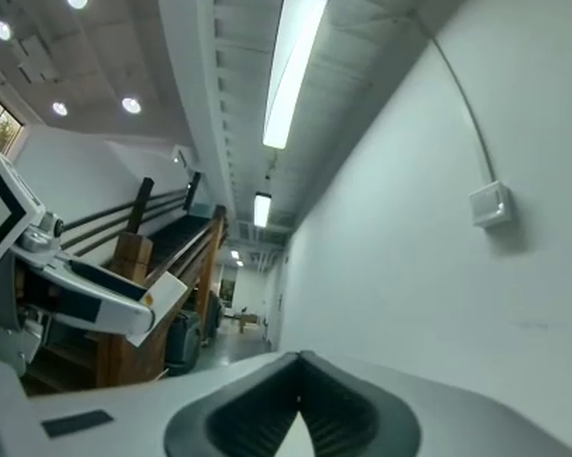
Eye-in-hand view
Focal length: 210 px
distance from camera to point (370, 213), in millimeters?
1056 mm
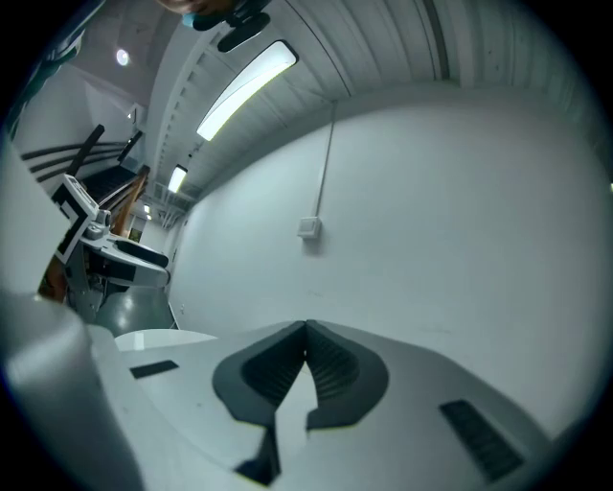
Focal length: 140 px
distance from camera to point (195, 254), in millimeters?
1577 mm
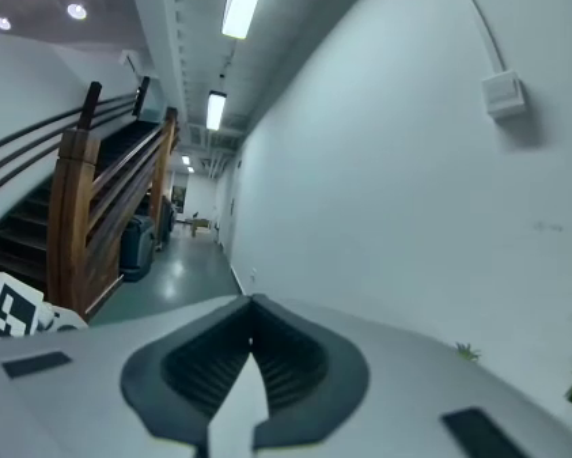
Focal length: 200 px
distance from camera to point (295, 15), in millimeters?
1095 mm
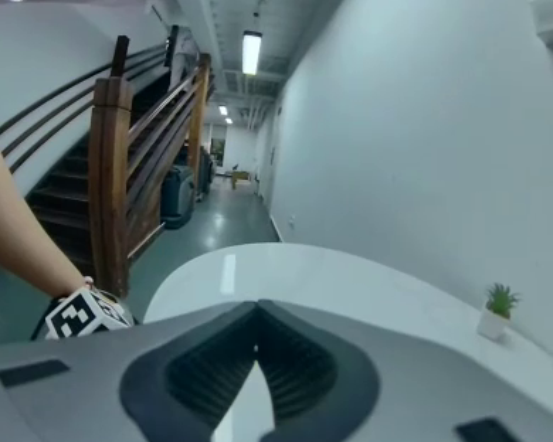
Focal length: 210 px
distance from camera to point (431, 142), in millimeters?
532 mm
